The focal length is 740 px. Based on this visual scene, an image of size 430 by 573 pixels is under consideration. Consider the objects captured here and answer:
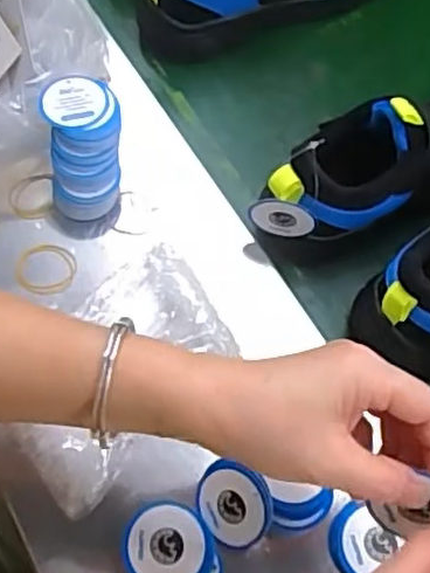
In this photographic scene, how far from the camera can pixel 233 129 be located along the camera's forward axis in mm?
634

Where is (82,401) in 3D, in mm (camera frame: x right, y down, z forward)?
(-66, 56, 367)

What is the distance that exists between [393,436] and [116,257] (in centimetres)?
24.8

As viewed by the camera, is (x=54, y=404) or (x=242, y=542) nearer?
(x=54, y=404)

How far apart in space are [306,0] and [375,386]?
1.437 ft

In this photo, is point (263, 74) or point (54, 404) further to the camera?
point (263, 74)

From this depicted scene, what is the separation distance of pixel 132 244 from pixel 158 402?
0.222m

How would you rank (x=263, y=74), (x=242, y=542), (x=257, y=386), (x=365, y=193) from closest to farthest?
(x=257, y=386) < (x=242, y=542) < (x=365, y=193) < (x=263, y=74)

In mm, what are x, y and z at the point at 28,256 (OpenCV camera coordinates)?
(-138, -23, 538)

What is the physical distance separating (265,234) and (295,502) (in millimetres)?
199

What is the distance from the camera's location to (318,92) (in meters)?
0.651

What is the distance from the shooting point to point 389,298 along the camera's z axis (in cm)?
48.1

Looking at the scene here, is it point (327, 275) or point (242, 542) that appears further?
point (327, 275)

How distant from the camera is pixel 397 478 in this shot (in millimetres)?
351

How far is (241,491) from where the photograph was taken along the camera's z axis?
1.515 ft

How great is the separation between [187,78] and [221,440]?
40.2 centimetres

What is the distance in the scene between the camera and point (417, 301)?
47.9 cm

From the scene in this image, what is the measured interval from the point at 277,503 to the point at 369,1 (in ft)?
1.540

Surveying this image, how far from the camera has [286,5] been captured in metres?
0.664

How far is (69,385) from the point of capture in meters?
0.365

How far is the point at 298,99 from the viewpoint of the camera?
648 millimetres

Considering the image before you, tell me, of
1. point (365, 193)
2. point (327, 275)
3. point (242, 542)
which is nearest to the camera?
point (242, 542)

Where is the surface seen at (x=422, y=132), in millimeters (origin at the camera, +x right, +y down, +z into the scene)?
(140, -105, 506)
